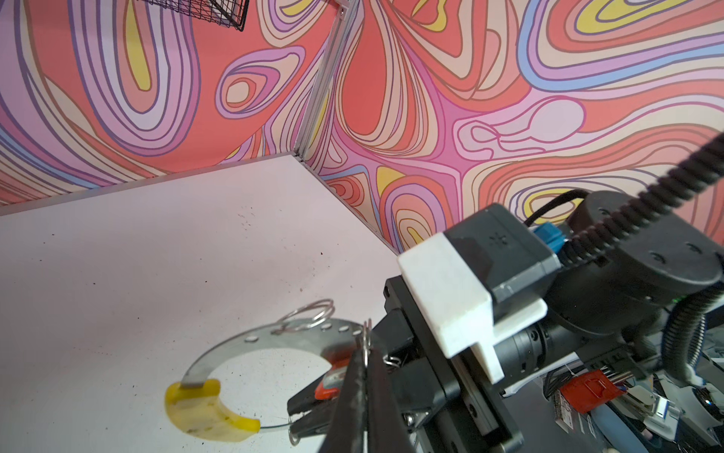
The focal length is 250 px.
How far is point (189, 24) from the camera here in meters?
0.47

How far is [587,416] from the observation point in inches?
26.20

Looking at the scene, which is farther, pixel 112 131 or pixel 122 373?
pixel 112 131

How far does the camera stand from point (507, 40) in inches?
21.12

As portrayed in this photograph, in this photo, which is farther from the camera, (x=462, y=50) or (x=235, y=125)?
(x=235, y=125)

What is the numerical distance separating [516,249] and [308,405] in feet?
0.42

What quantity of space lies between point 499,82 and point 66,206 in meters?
0.88

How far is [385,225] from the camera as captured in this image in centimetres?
85.7

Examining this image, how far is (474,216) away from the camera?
94 mm

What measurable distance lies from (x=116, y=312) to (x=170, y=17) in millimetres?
472

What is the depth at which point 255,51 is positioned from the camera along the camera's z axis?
1.963 ft

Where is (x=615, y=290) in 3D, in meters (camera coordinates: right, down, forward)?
(0.124, 0.031, 0.125)

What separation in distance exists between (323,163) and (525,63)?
0.63 meters

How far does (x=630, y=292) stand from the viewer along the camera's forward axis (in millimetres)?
122

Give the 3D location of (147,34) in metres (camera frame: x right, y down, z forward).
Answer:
(-0.375, -0.304, 0.437)

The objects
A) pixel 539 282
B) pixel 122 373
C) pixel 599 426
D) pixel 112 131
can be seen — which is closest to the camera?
pixel 539 282

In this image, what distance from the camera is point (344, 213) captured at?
799 mm

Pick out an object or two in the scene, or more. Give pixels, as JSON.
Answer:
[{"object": "keyring", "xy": [274, 341]}]
